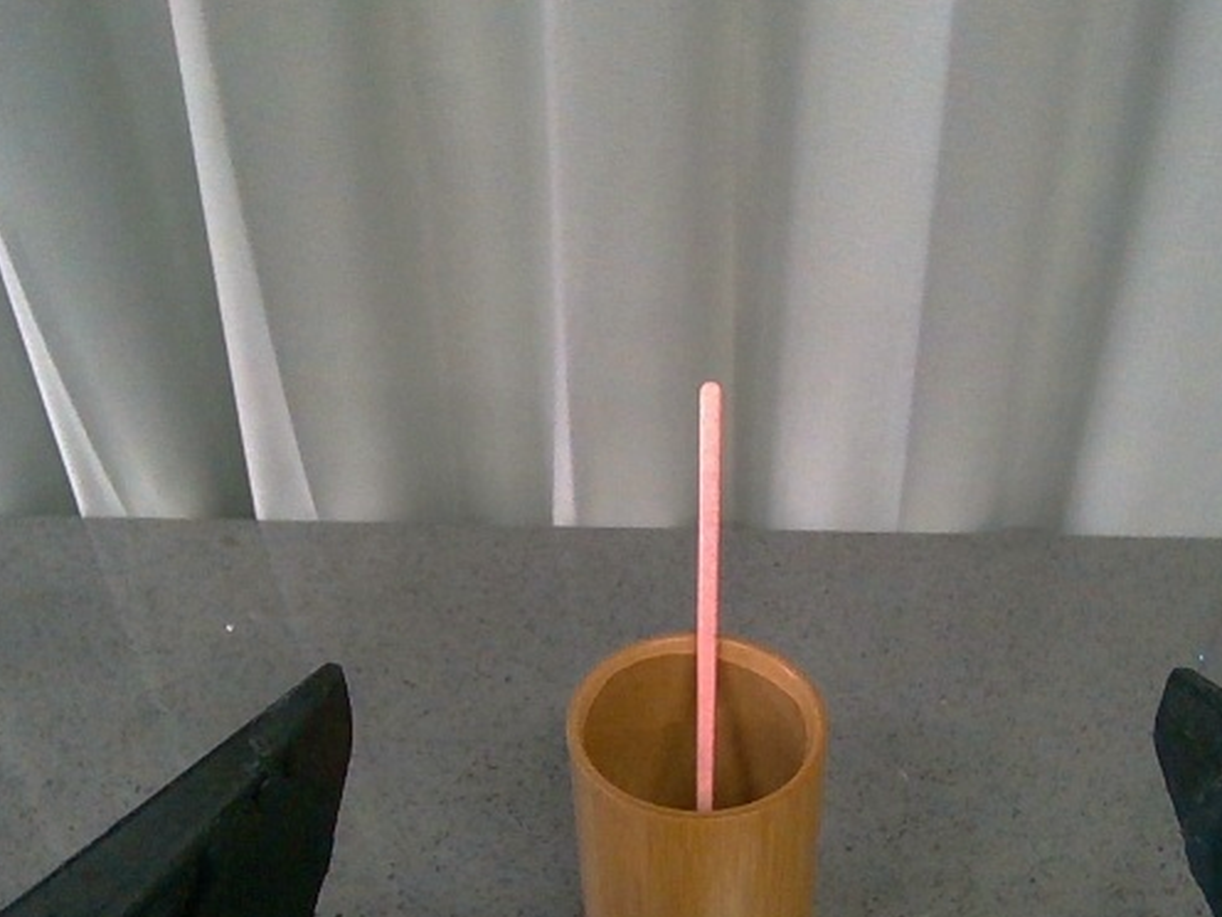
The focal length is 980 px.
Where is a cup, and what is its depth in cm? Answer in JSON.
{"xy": [698, 898], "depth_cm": 29.6}
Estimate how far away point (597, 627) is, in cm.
56.2
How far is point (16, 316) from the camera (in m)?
0.625
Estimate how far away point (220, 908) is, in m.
0.076
